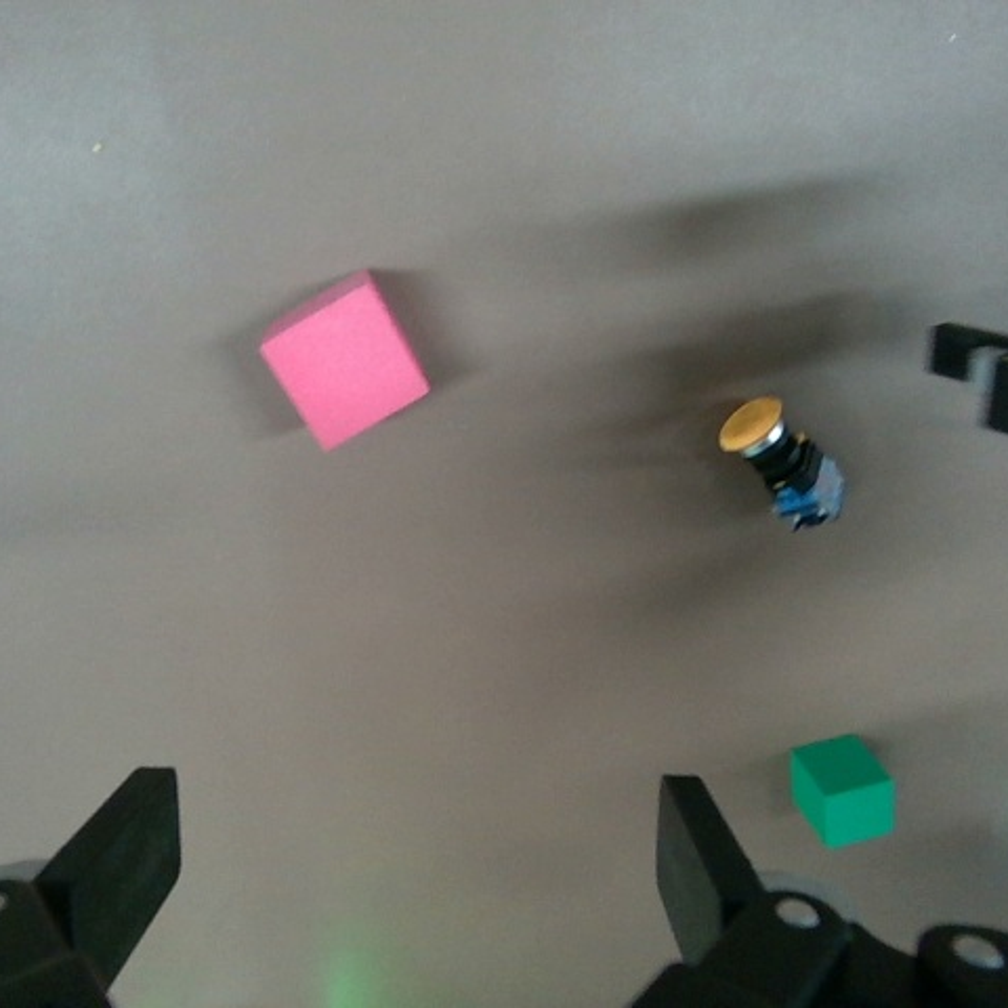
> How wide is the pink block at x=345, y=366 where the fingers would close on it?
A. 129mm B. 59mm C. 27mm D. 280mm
B
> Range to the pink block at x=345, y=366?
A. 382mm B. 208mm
A
